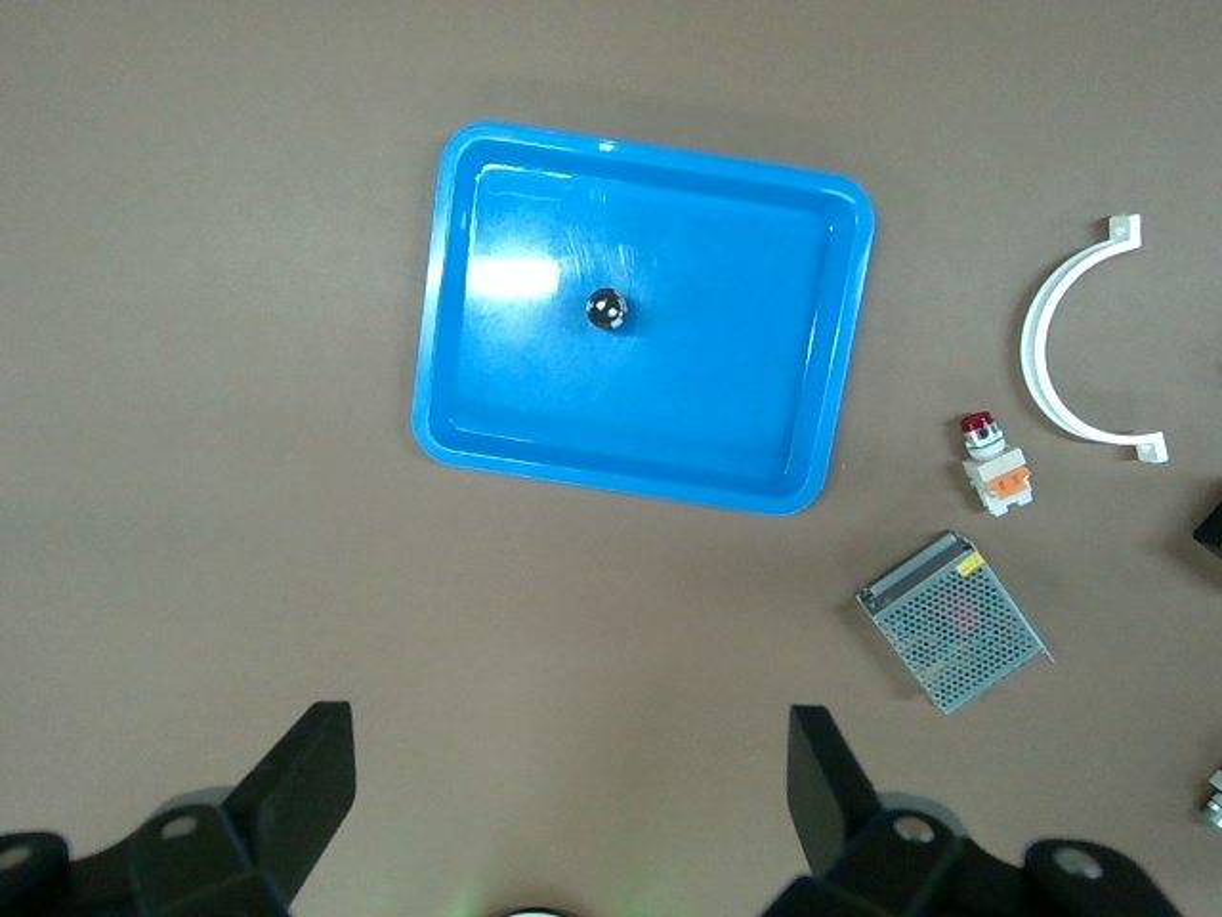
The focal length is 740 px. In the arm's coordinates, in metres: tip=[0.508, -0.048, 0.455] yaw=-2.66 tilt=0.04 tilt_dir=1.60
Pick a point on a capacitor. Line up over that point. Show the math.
Capacitor: at (608, 308)
Going straight down, the gripper lands at: (614, 476)
Offset right in the image ≈ -0.001 m
Offset up in the image ≈ 0.130 m
Image right, in the arm's axes = (cos(yaw), sin(yaw)) = (cos(-2.66), sin(-2.66)) = (-0.886, -0.463)
Image up, in the arm's axes = (-sin(yaw), cos(yaw)) = (0.463, -0.886)
Move = offset right * image right + offset up * image up = -0.001 * (-0.886, -0.463) + 0.130 * (0.463, -0.886) = (0.061, -0.115) m
Target = tip + move = (0.508, -0.048) + (0.061, -0.115) = (0.569, -0.163) m
Length of the move = sqrt(0.061^2 + (-0.115)^2) = 0.130 m
Already lined up (within 0.02 m)? 0.130 >= 0.02, so no
